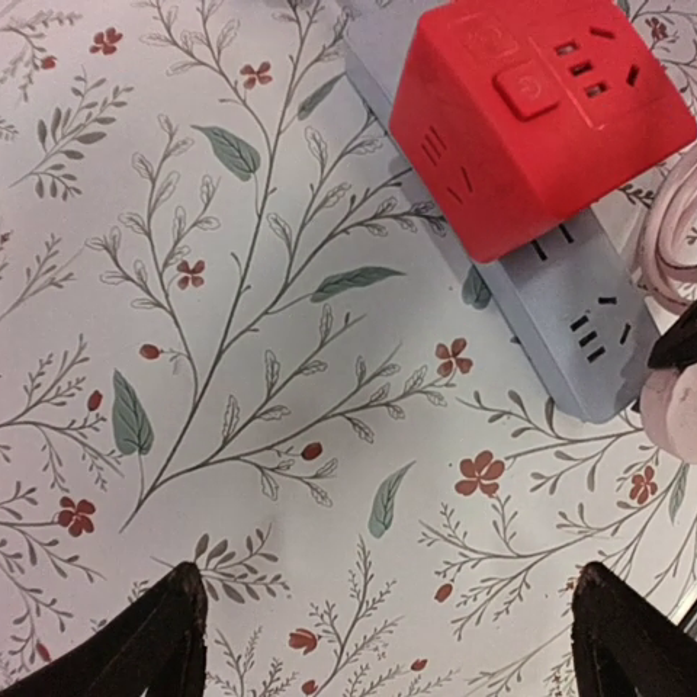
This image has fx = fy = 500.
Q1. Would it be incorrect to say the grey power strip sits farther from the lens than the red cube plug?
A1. no

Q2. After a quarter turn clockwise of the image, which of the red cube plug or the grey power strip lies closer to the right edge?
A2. the red cube plug

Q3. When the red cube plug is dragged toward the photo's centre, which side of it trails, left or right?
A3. right

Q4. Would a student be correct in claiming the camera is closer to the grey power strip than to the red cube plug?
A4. no

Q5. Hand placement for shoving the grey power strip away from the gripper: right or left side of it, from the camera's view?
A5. left

